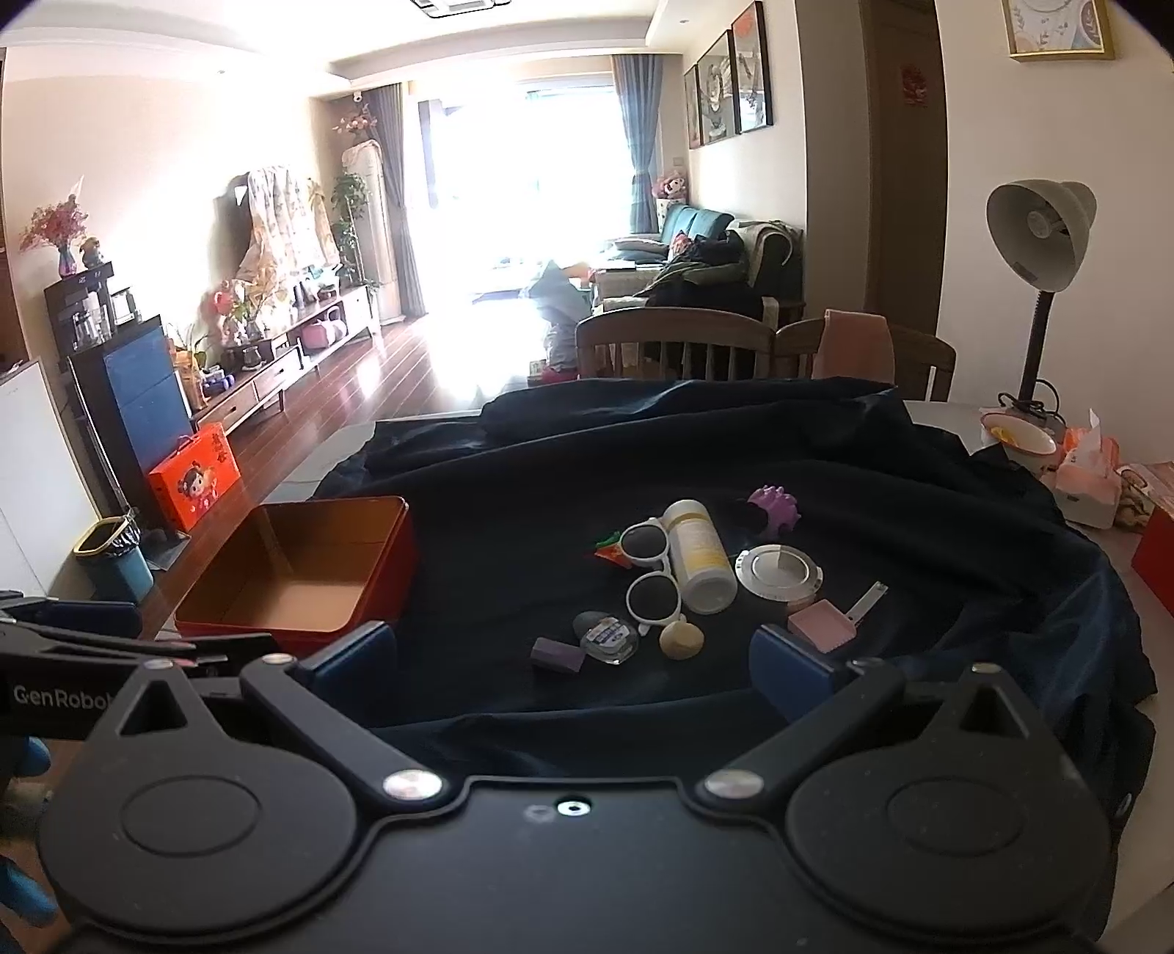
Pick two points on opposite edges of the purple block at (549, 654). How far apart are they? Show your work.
Real size ≈ 3.8 cm
Edge pixels: (531, 650), (583, 663)
Size in the image = sqrt((583 - 531)^2 + (663 - 650)^2) = 54 px
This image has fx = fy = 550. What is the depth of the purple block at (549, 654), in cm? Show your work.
Distance = focal length * real size / size in the image = 550 * 3.8 / 54 = 38.7 cm
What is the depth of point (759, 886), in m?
0.04
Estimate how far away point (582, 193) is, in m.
4.31
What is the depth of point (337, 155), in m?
3.73
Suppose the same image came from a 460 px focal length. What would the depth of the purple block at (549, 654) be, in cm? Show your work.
Distance = focal length * real size / size in the image = 460 * 3.8 / 54 = 32.4 cm
